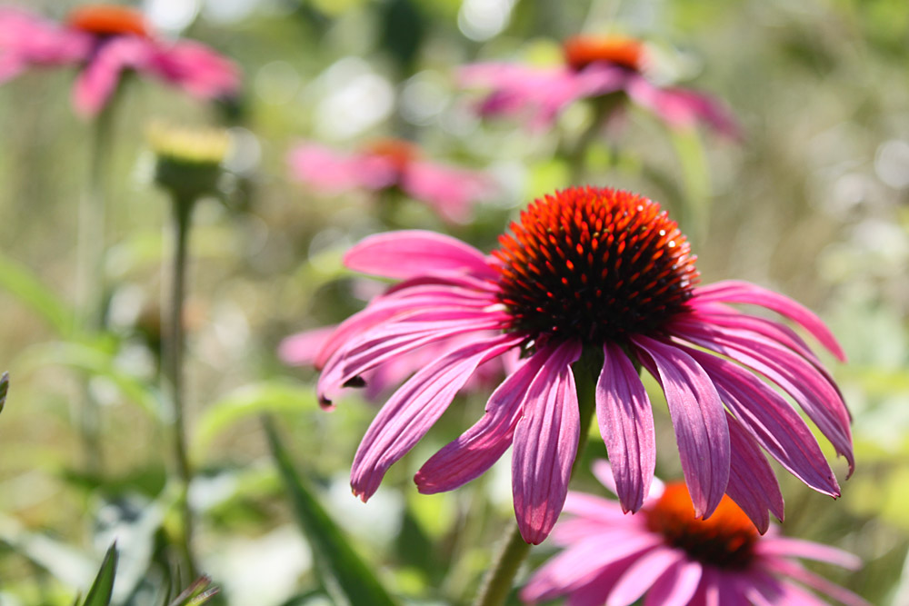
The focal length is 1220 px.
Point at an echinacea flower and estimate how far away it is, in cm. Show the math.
Location: (593, 314)
Edge pixels: (345, 322), (844, 405)
Apparent size = sqrt((844 - 345)^2 + (405 - 322)^2) = 506 px
Actual size ≈ 9.4 cm
Depth = focal length * actual size / apparent size = 1220 * 9.4 / 506 = 22.7 cm
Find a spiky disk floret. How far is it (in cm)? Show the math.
Location: (594, 267)
Edge pixels: (498, 269), (693, 262)
Apparent size = sqrt((693 - 498)^2 + (269 - 262)^2) = 195 px
Actual size ≈ 3.9 cm
Depth = focal length * actual size / apparent size = 1220 * 3.9 / 195 = 24.4 cm
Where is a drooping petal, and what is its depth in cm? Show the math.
Location: (546, 445)
Edge pixels: (530, 541), (563, 343)
Apparent size = sqrt((563 - 530)^2 + (541 - 343)^2) = 201 px
Actual size ≈ 3.3 cm
Depth = focal length * actual size / apparent size = 1220 * 3.3 / 201 = 20.0 cm
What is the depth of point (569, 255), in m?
0.247
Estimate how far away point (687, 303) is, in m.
0.245
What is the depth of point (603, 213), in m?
0.252
